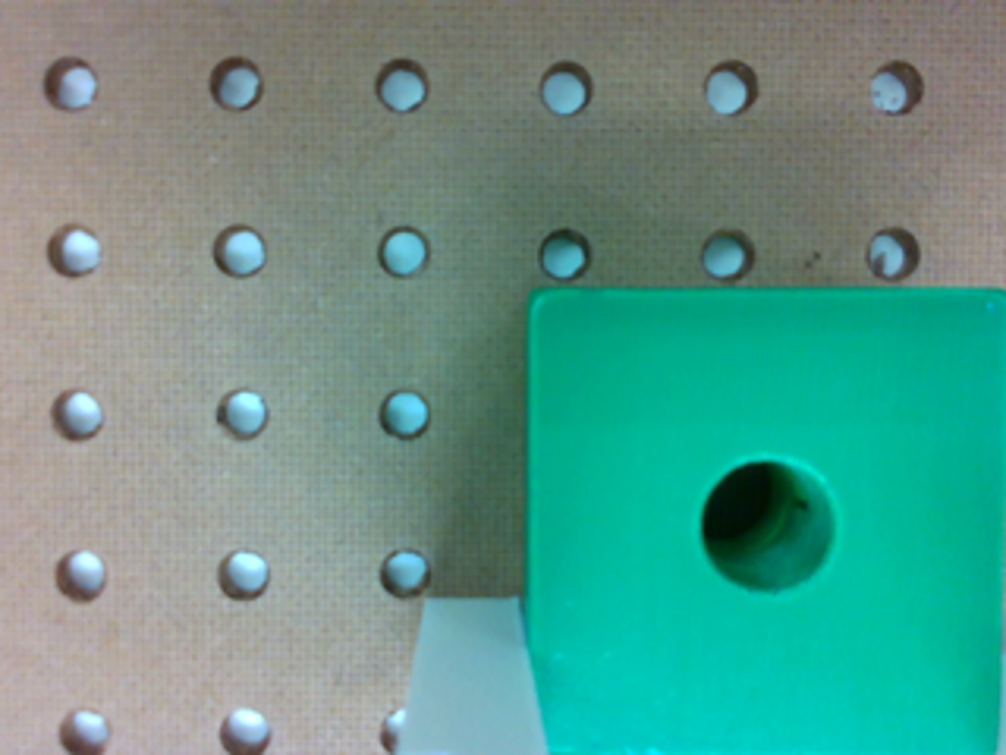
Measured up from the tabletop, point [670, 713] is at thirty-four millimetres.
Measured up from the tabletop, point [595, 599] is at thirty-four millimetres.
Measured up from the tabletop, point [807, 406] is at thirty-three millimetres.
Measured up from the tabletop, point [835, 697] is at thirty-four millimetres.
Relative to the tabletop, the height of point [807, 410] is thirty-three millimetres.
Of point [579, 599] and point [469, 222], point [469, 222] is lower.
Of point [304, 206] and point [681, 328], point [304, 206] is lower.
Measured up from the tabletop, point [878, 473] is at thirty-four millimetres.
